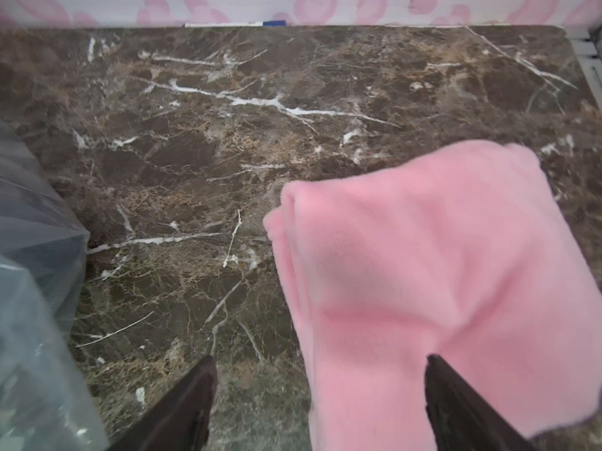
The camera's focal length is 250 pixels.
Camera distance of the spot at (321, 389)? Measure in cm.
Approximately 15.5 cm.
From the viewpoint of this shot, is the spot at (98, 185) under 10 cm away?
no
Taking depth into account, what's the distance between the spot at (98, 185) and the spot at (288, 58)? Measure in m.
0.256 m or so.
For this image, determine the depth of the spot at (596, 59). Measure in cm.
About 31.6 cm.
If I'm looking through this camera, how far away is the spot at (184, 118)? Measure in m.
0.304 m, roughly.
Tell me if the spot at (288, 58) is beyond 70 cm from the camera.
no
